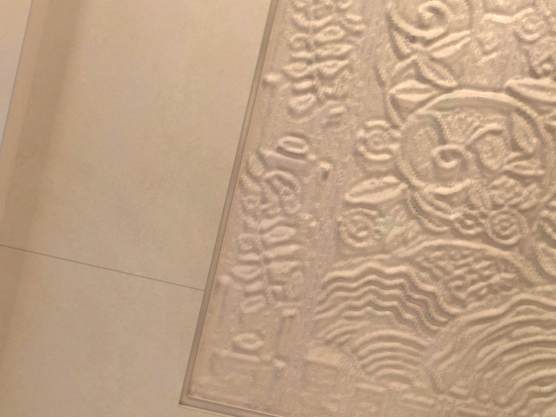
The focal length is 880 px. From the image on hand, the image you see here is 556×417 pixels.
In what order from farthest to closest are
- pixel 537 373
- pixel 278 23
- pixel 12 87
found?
pixel 537 373 > pixel 278 23 > pixel 12 87

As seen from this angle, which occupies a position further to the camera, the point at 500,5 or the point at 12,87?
the point at 500,5

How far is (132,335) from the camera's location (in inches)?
69.1

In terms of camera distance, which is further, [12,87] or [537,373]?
[537,373]

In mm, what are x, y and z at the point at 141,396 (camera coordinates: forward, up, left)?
(1769, -378, 275)

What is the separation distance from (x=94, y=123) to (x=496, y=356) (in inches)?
36.9

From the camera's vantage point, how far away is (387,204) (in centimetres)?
180

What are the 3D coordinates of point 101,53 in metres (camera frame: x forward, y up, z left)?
(1.68, 0.30, 0.34)

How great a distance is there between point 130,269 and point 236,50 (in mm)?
484

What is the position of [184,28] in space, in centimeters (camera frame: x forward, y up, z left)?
(170, 35, 18)

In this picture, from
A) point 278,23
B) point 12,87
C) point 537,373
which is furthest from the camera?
point 537,373

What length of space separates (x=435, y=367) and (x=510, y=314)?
187mm

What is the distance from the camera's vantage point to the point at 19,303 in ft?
5.66

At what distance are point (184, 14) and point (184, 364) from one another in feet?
2.29

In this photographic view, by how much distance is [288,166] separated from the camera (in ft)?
5.82

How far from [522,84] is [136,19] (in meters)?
0.78

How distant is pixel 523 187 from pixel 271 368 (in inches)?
24.7

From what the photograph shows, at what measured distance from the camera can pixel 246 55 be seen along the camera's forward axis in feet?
5.62

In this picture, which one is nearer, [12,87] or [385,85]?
[12,87]

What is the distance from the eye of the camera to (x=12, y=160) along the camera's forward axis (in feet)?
5.47

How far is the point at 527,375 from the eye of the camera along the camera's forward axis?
1874 mm

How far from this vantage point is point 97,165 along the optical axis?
5.61ft

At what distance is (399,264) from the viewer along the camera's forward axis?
1.82m
